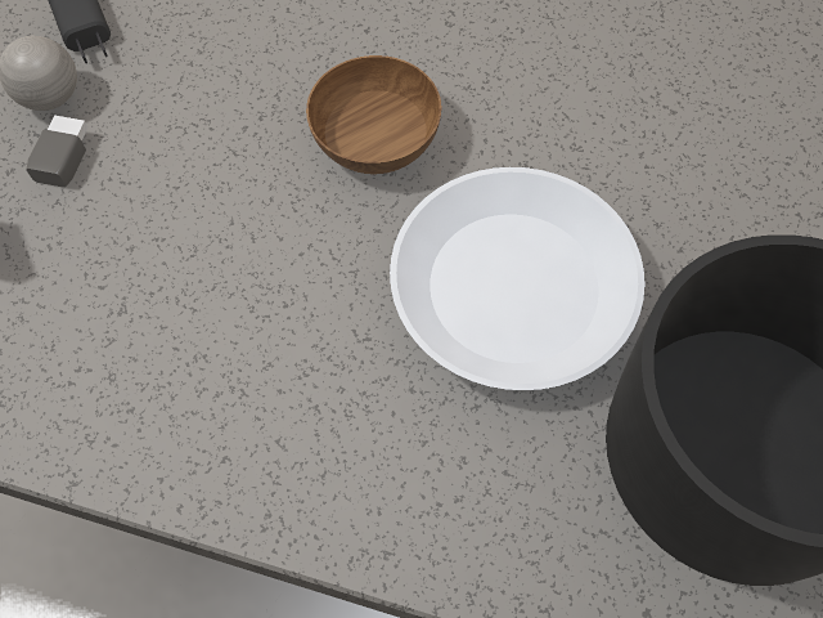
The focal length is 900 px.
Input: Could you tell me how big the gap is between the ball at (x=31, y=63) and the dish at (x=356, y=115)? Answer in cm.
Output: 14.2
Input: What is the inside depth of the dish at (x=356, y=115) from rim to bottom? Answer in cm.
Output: 2.1
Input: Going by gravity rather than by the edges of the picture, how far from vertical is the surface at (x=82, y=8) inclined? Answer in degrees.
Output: 88
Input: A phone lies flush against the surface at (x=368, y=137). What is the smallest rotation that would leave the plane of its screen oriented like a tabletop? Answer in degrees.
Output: 0
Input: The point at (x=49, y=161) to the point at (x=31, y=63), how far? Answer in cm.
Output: 5.6
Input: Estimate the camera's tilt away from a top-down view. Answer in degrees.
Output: 27
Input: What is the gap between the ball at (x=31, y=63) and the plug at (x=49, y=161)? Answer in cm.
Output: 0.6
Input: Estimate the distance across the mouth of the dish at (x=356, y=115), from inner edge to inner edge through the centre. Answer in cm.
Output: 7.4
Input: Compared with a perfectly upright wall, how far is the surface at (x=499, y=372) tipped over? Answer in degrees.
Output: 49
